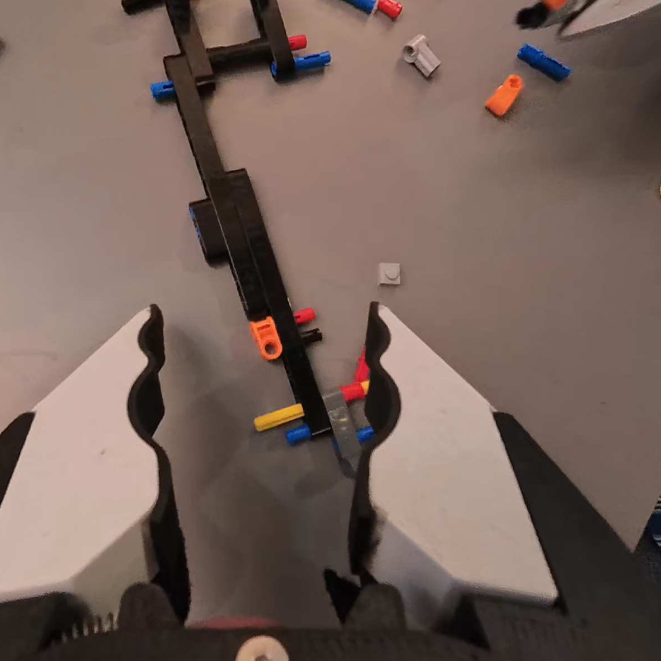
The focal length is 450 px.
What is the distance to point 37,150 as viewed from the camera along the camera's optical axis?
15.0 centimetres

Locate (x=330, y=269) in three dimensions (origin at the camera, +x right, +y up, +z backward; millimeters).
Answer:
(-2, 23, -178)

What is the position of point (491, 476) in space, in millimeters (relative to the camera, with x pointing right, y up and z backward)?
(26, -25, -80)

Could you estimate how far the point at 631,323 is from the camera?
21.7 centimetres

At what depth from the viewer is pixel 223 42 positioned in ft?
0.591

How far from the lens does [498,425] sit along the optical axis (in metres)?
0.092

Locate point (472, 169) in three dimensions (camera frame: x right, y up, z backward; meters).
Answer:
(0.057, 0.067, -0.206)

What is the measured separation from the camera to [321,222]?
180 millimetres

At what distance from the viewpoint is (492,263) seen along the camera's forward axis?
201 millimetres

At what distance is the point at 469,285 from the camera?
19.6cm

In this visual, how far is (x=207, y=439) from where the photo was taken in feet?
0.499

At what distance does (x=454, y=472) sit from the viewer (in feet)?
0.262
